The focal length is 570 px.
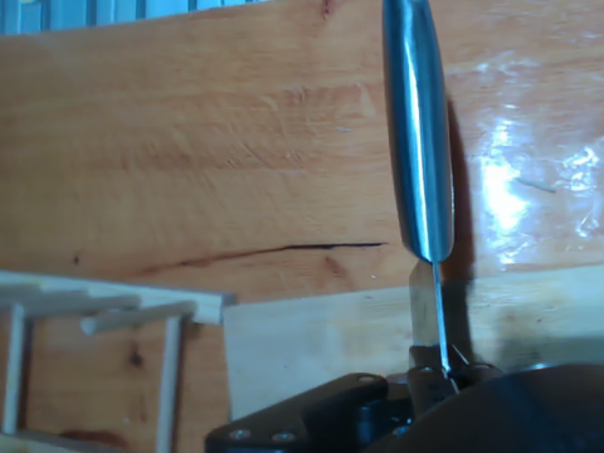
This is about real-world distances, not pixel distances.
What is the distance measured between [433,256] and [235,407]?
0.735 ft

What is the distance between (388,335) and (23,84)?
350 millimetres

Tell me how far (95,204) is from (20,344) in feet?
0.40

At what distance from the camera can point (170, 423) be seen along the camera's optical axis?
394mm

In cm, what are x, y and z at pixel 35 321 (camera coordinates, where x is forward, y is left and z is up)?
(44.8, 20.2, -7.2)

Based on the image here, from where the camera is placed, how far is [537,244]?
0.32 m

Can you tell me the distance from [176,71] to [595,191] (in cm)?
29.0

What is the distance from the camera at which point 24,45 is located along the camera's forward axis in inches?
18.44

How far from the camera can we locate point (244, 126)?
39.4 cm

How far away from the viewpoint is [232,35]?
0.40 m

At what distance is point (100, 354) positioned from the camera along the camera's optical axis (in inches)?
16.73

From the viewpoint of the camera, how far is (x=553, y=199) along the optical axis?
0.32 m

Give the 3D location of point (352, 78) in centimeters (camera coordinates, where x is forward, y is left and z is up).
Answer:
(36.7, -3.3, 9.6)

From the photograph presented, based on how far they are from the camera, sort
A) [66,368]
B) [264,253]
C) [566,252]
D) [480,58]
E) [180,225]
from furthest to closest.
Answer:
[66,368] → [180,225] → [264,253] → [480,58] → [566,252]

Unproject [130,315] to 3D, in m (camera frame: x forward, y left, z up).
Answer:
(0.322, 0.095, -0.049)

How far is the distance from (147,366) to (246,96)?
0.20 meters

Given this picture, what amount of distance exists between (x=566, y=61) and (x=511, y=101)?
0.121 feet

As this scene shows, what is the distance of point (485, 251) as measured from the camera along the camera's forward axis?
32.9 cm

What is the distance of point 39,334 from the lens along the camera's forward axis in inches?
17.56

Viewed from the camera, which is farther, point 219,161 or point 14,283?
point 14,283

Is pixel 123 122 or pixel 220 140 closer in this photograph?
pixel 220 140

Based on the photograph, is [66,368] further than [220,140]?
Yes

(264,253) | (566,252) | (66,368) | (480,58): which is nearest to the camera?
(566,252)
